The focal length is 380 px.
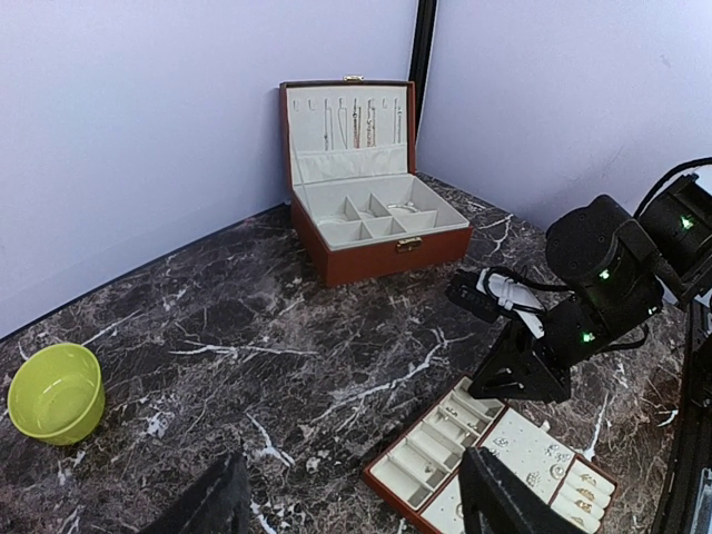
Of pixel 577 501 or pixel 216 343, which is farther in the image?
pixel 216 343

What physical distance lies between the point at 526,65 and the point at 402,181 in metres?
0.36

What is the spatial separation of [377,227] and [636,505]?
51.3 cm

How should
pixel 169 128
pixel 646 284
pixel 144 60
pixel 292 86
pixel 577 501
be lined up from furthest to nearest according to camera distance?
pixel 292 86, pixel 169 128, pixel 144 60, pixel 577 501, pixel 646 284

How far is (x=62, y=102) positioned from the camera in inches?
13.22

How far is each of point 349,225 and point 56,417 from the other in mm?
464

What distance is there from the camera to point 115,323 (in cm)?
41.9

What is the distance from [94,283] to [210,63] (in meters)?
0.36

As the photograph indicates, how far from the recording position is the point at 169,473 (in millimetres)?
287

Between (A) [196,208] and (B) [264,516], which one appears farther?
(A) [196,208]

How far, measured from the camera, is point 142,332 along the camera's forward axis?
0.41 metres

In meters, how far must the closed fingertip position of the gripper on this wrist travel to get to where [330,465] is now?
0.26

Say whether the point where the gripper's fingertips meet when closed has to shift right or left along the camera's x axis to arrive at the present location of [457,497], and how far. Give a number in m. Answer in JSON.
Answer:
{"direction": "right", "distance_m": 0.025}

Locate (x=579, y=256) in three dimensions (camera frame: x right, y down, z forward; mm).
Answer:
(157, -8, 226)

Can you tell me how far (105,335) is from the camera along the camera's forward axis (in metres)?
0.40

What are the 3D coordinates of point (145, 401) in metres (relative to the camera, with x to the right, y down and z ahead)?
(-0.209, 0.137, 0.342)

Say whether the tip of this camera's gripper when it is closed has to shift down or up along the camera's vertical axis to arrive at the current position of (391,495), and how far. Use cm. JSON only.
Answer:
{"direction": "down", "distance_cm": 13.5}

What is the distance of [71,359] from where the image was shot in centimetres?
32.5

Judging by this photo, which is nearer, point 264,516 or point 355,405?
point 264,516

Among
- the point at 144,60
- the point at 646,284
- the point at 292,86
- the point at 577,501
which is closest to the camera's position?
the point at 646,284

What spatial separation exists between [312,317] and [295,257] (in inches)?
4.80

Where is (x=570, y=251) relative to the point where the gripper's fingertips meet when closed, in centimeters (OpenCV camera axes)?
(15.2, -6.5, 14.1)

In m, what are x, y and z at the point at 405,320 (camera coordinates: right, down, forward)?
(0.072, 0.065, 0.467)

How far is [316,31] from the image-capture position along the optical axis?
554 millimetres

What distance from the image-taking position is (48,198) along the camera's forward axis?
37.5 cm

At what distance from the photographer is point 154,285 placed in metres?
0.48

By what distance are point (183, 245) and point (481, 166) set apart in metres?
0.64
